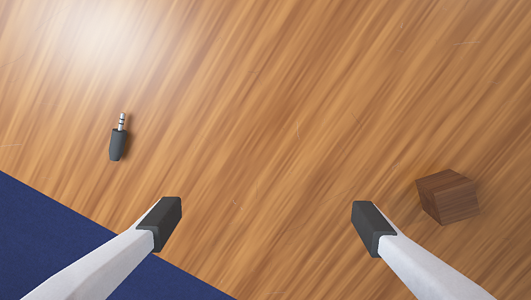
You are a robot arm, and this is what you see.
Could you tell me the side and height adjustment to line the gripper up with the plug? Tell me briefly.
Translate 11.1 centimeters left and 1.9 centimeters up.
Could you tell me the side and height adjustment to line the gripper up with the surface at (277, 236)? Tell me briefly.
Translate 0.8 centimeters right and 6.6 centimeters down.
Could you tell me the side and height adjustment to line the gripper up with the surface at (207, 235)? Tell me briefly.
Translate 5.0 centimeters left and 6.6 centimeters down.
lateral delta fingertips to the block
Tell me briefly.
Just about 12.6 centimeters right.
